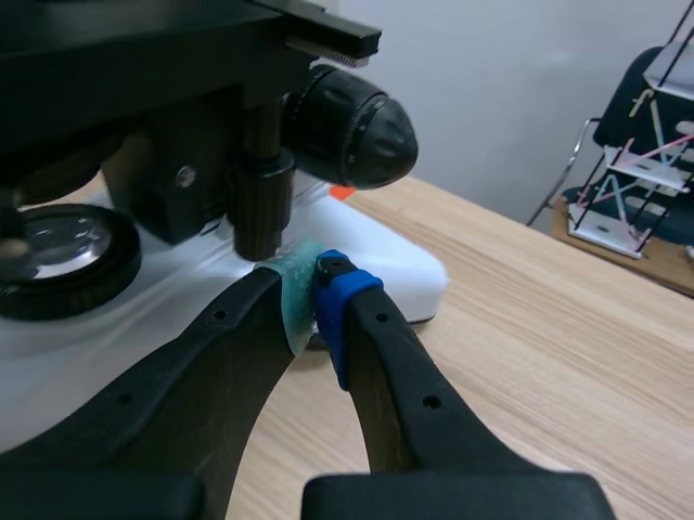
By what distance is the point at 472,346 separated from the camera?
284 millimetres

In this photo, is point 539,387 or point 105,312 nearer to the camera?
point 105,312

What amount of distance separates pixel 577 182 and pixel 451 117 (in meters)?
0.381

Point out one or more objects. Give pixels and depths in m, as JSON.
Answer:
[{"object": "stage knob", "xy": [259, 206], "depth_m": 0.165}]

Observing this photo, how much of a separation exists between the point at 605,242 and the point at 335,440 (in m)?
0.849

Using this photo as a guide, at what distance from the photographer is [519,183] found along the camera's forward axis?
4.057 feet

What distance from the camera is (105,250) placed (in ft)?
0.590

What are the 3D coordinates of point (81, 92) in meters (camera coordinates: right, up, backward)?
(-0.058, 0.035, -0.089)

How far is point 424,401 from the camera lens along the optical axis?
68 millimetres

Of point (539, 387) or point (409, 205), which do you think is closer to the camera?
point (539, 387)

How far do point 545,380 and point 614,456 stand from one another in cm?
5.4

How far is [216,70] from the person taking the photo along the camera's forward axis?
116 millimetres

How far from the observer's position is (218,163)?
200mm

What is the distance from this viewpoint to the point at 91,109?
0.302ft

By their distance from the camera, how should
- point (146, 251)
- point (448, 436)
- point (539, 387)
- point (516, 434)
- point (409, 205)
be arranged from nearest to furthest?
point (448, 436)
point (146, 251)
point (516, 434)
point (539, 387)
point (409, 205)

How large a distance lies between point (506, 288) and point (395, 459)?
0.955ft

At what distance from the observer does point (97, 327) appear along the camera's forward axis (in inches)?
6.67

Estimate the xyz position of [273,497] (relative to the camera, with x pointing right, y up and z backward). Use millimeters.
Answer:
(-37, -112, -197)
